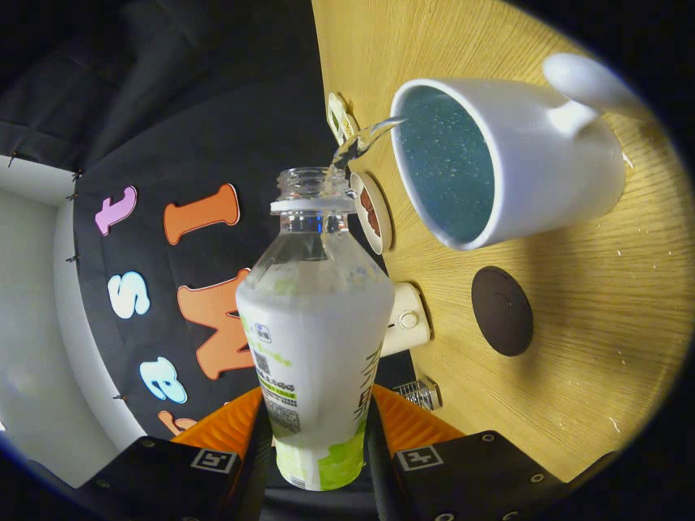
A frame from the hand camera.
the round dark coaster seen at 502,311 z distance from camera (metres):
0.26
distance from camera to pixel 256,237 (metres):
0.75
distance between the round dark coaster seen at 502,311 and pixel 391,231 (metres):
0.35
pixel 391,231 distance from viewpoint (metres):
0.57
